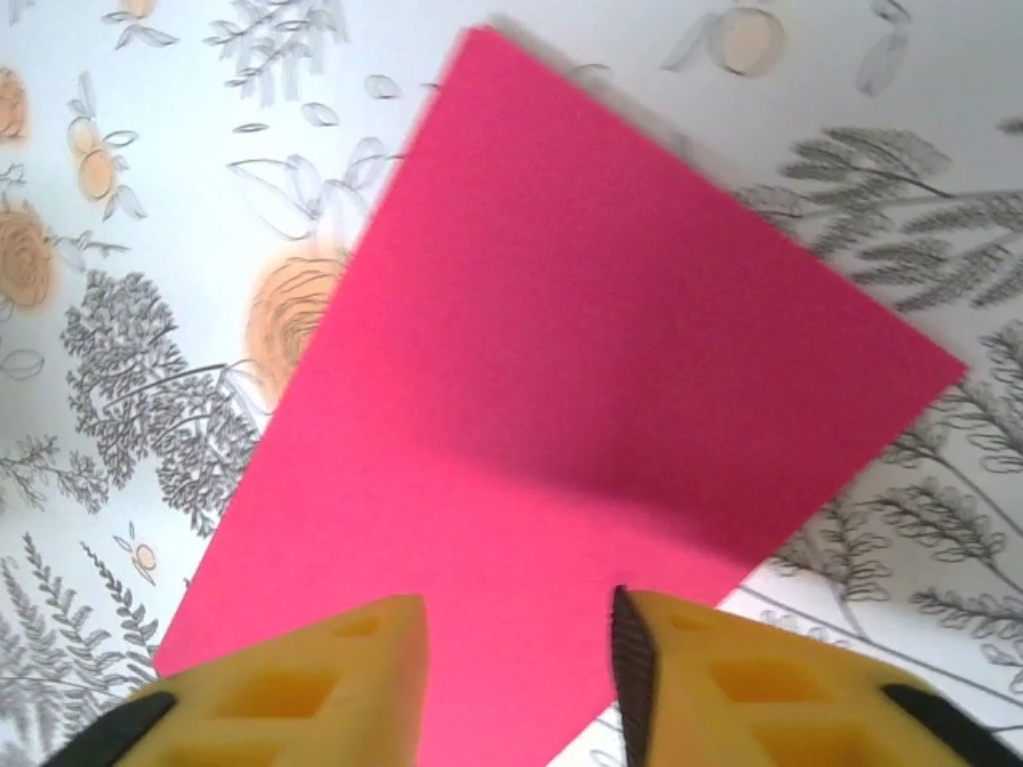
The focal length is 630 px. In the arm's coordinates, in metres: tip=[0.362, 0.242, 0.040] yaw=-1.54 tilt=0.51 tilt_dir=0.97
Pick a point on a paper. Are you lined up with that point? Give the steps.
Paper: at (544, 401)
Going straight down, the gripper lands at: (580, 551)
Offset right in the image: about -0.006 m
Offset up in the image: about 0.028 m
Image right, in the arm's axes = (cos(yaw), sin(yaw)) = (cos(-1.54), sin(-1.54)) = (0.031, -1.000)
Image up, in the arm's axes = (-sin(yaw), cos(yaw)) = (1.000, 0.031)
Move = offset right * image right + offset up * image up = -0.006 * (0.031, -1.000) + 0.028 * (1.000, 0.031) = (0.028, 0.007) m
Goal = tip + move = (0.362, 0.242) + (0.028, 0.007) = (0.390, 0.249) m
Distance to move = sqrt(0.028^2 + 0.007^2) = 0.029 m
Lined up (within 0.02 m)? 0.029 >= 0.02, so no
